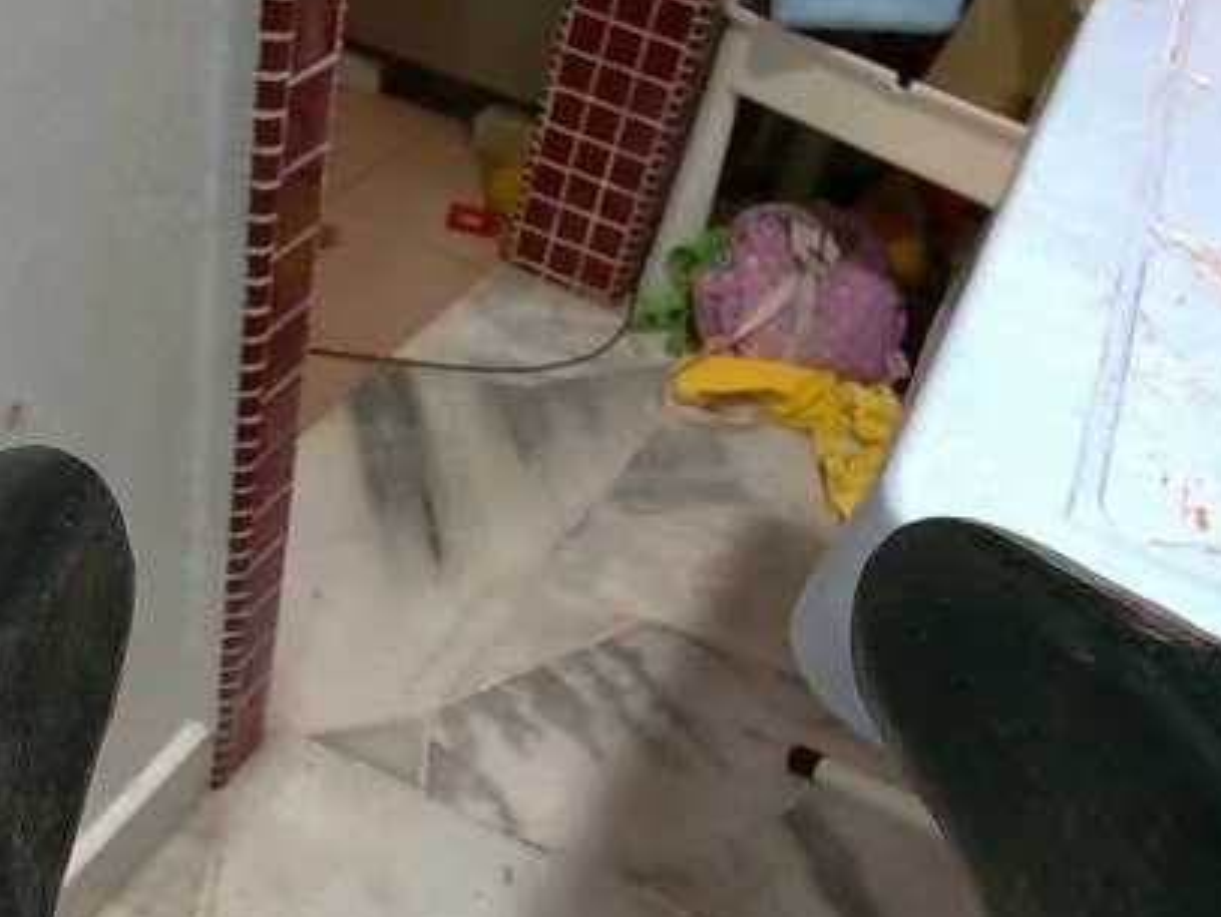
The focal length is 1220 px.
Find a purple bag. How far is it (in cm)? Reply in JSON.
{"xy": [798, 293], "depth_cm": 146.0}
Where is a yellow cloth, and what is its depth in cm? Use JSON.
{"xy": [846, 419], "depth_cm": 146.2}
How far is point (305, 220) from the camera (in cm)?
68.8
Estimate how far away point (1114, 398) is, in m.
0.260
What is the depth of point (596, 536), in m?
1.274
